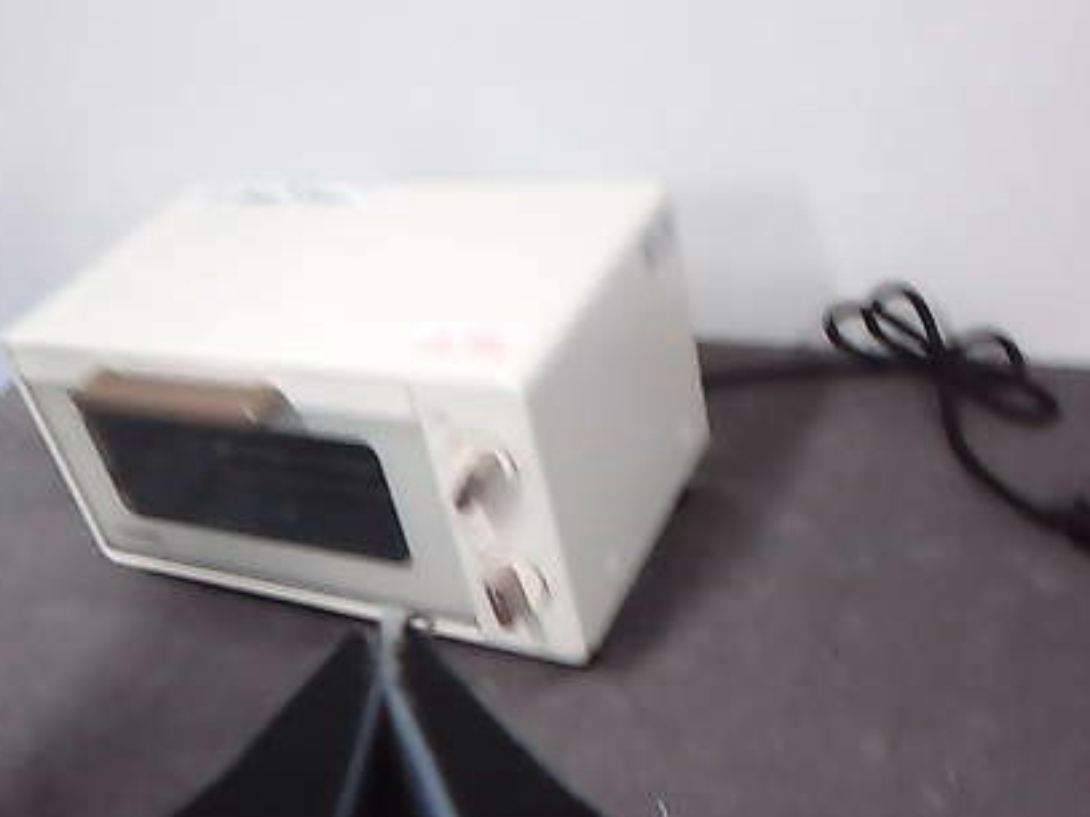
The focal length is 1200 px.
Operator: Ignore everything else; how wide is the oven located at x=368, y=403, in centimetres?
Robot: about 26.7 cm
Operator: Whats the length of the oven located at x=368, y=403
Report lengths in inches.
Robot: about 16.5 in
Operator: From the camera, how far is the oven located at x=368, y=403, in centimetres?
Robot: about 59.5 cm
